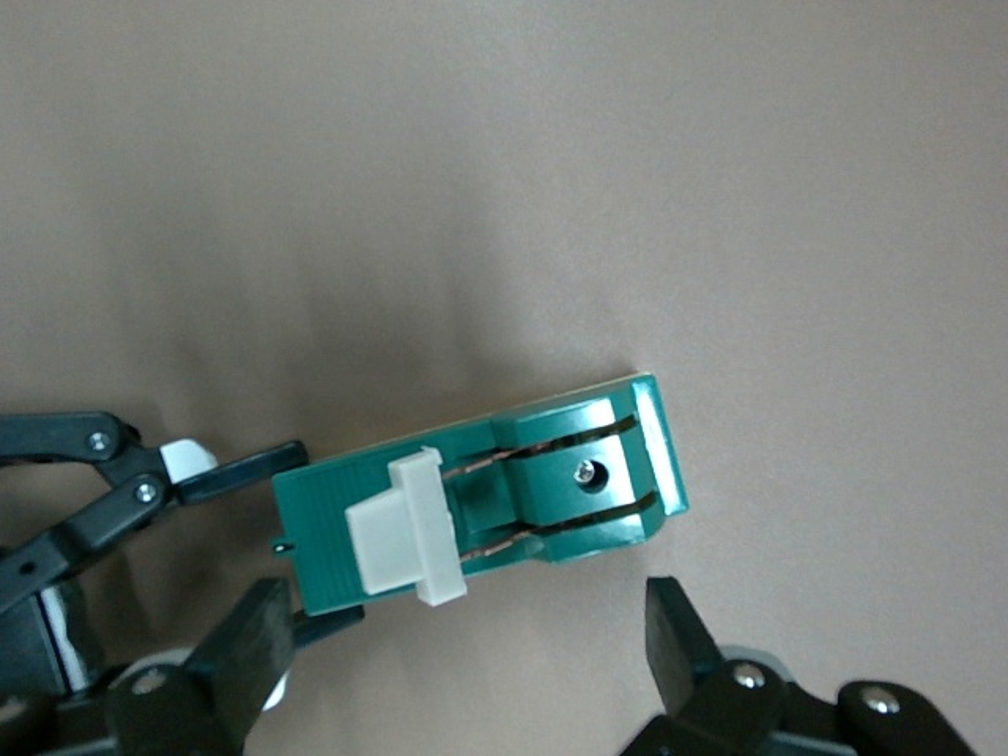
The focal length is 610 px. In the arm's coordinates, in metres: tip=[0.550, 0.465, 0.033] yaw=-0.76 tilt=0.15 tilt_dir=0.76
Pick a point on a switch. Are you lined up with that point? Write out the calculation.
Switch: pixel (520, 490)
Spot straight below the gripper: (467, 602)
Error right in the image: about 0.015 m
Error up in the image: about 0.029 m
Image right, in the arm's axes = (cos(yaw), sin(yaw)) = (cos(-0.76), sin(-0.76)) = (0.725, -0.689)
Image up, in the arm's axes = (-sin(yaw), cos(yaw)) = (0.689, 0.725)
Move = error right * image right + error up * image up = 0.015 * (0.725, -0.689) + 0.029 * (0.689, 0.725) = (0.031, 0.011) m
Goal = tip + move = (0.550, 0.465) + (0.031, 0.011) = (0.581, 0.476) m
Distance to move = sqrt(0.031^2 + 0.011^2) = 0.033 m
Lined up (within 0.02 m)? 0.033 >= 0.02, so no
